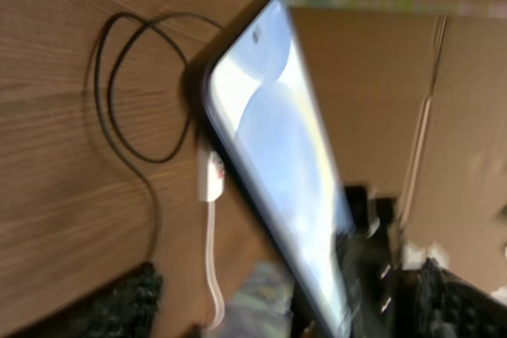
**Question:** Would a move to the left bring the gripper in line with the phone?
**Answer:** Yep

**Question:** Find how much the phone is above or below the end effector axis, per the wrist camera.
**Answer:** A correction of 55 mm up.

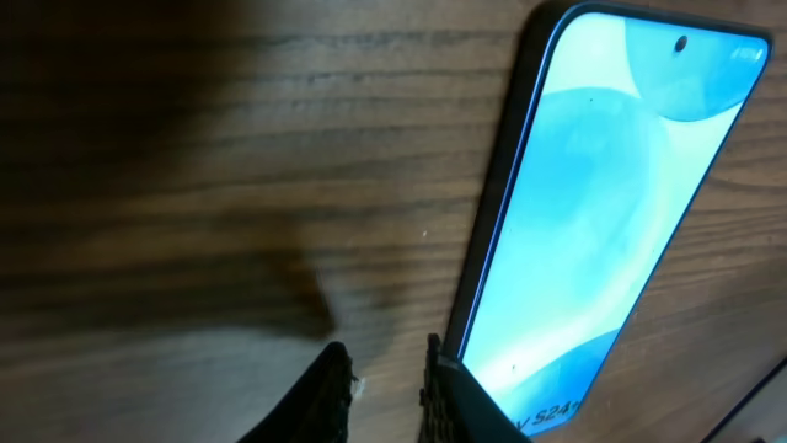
**Question:** Would a move to the left bring the gripper in line with the phone?
**Answer:** Nope

**Question:** Find how much the phone is above or below the end effector axis, per the wrist camera.
**Answer:** A correction of 62 mm up.

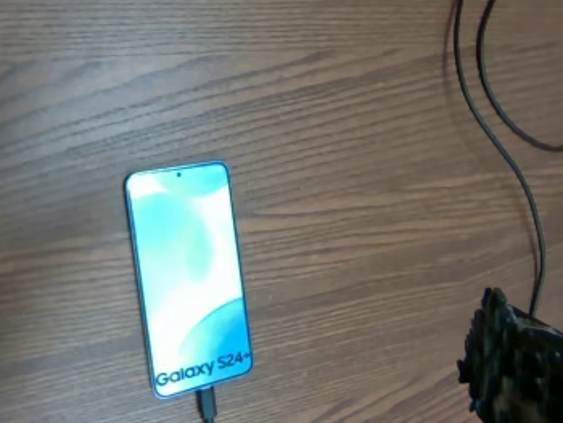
**Question:** Would a move to the left bring the gripper in line with the phone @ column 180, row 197?
**Answer:** Yep

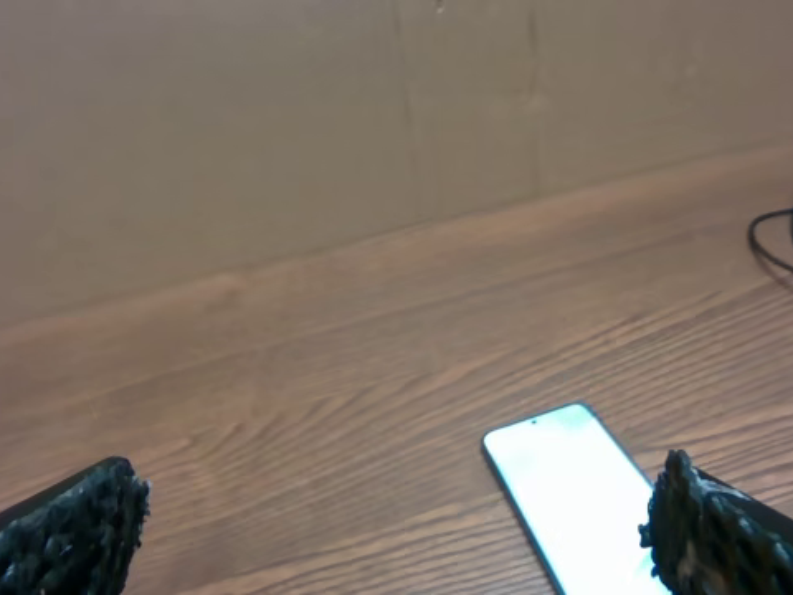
**Question:** Would a move to the left bring the gripper in line with the phone?
**Answer:** Nope

